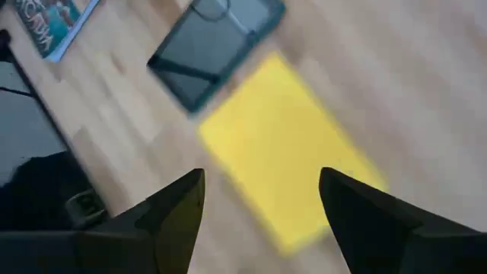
In this image, the yellow cloth at pixel 272,136 sits on the gripper's right.
The z-distance from the camera to the yellow cloth at pixel 272,136 is 11.7 inches.
